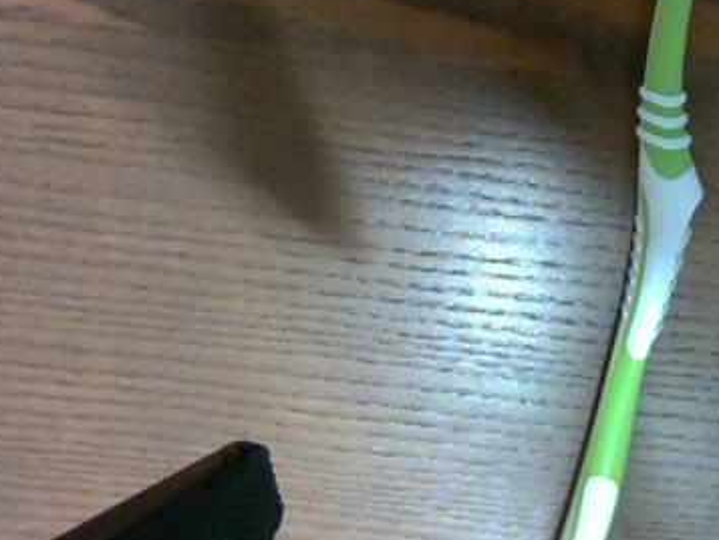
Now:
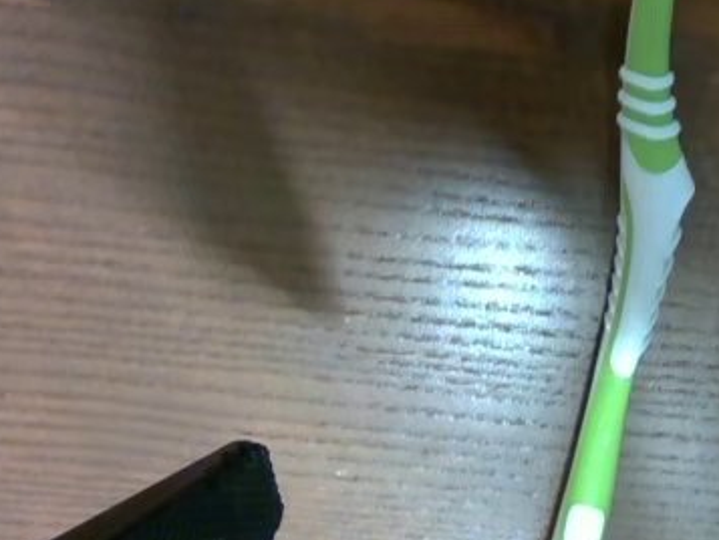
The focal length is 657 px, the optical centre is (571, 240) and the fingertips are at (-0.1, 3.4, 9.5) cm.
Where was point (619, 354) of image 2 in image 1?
[634, 340]
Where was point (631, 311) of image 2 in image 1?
[645, 301]
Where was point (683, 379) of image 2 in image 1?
[690, 364]
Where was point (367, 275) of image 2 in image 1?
[410, 267]
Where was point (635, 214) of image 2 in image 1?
[651, 215]
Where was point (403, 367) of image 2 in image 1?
[439, 351]
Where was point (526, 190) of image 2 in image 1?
[554, 192]
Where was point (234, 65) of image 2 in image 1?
[301, 80]
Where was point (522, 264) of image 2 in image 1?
[548, 259]
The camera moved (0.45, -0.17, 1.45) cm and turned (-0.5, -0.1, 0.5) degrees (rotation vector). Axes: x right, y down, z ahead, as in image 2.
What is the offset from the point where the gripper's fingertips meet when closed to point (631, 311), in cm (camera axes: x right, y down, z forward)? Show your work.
In image 1: (645, 301)
Lens distortion: small
With the camera's turn undone = (645, 301) rotated by (0.5, 0.1, -0.5) degrees = (647, 295)
Parallax in x = 647 − 631 = 16 px
Pixels from centre = 647 − 571 = 76 px
Depth = (focal length × move right − pixels from centre × move ahead) ÷ parallax = (657 × 0.45 − 76 × 1.45) ÷ 16 = (295.65 − 110.2) ÷ 16 = 185.45 ÷ 16 = 11.6 cm
Right of the camera = (x − centre x) × depth ÷ focal length = (631 − 571) × 11.6 ÷ 657 = 1.1 cm
Down from the camera = (y − centre y) × depth ÷ focal length = (311 − 240) × 11.6 ÷ 657 = 1.3 cm
From the fingertips = (right, down, depth) − fingertips = (1.1, 1.3, 11.6) − (-0.1, 3.4, 9.5) = (1.2, -2.1, 2.1) cm
Is that point where the fingertips would close? no
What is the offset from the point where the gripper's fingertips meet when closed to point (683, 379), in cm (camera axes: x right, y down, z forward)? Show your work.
In image 1: (690, 364)
Lens distortion: small
With the camera's turn undone = (690, 364) rotated by (0.5, 0.1, -0.5) degrees = (692, 357)
Parallax in y = 357 − 379 = -22 px
Pixels from centre = 357 − 240 = 117 px
Depth = (focal length × move down − pixels from centre × move ahead) ÷ parallax = (657 × (-0.17) − 117 × 1.45) ÷ (-22) = (-111.69 − 169.65) ÷ (-22) = -281.34 ÷ (-22) = 12.8 cm
Right of the camera = (x − centre x) × depth ÷ focal length = (683 − 571) × 12.8 ÷ 657 = 2.2 cm
Down from the camera = (y − centre y) × depth ÷ focal length = (379 − 240) × 12.8 ÷ 657 = 2.7 cm
From the fingertips = (right, down, depth) − fingertips = (2.2, 2.7, 12.8) − (-0.1, 3.4, 9.5) = (2.3, -0.7, 3.3) cm
Is that point where the fingertips would close? no
